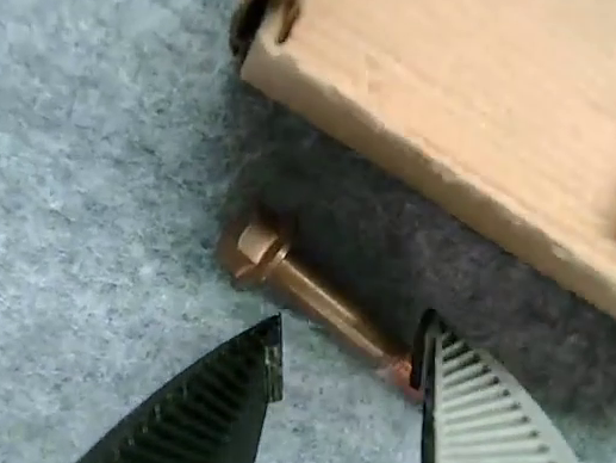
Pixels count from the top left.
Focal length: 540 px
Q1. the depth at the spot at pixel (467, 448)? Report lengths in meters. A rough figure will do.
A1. 0.08 m

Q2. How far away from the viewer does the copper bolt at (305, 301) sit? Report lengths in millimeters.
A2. 118 mm

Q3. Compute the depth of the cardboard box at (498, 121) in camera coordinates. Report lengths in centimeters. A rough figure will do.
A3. 11 cm

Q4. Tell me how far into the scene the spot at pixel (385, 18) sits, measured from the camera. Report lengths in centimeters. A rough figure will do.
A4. 10 cm

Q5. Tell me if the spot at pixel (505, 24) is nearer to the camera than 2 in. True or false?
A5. False

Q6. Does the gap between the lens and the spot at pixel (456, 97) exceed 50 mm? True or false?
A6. True

